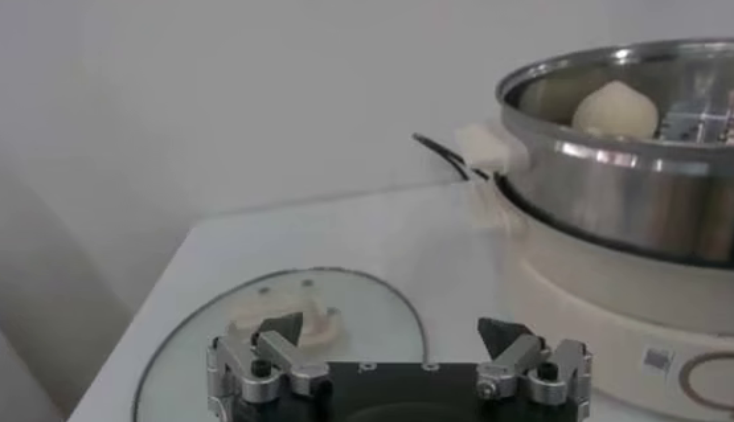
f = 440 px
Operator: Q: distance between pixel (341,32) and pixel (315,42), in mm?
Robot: 39 mm
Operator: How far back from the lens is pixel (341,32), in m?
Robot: 0.600 m
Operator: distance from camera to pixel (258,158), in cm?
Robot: 68.4 cm
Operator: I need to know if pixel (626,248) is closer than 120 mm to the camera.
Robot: no
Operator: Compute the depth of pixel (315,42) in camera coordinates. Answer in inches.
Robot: 23.8 in
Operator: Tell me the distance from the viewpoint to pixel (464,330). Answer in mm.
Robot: 433 mm
